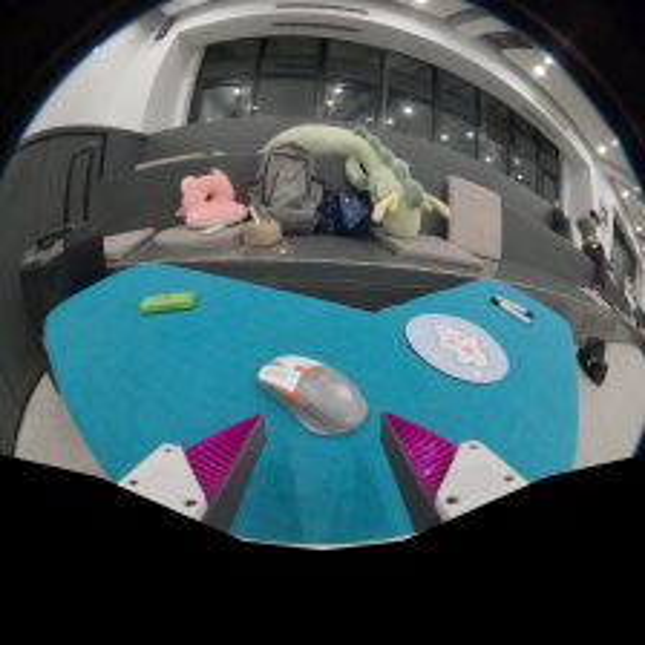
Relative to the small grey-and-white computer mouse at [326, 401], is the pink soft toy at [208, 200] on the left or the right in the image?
Left.

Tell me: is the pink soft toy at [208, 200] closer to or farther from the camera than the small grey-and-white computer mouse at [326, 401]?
Farther.

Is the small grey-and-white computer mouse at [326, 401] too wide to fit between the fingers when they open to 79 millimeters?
No.

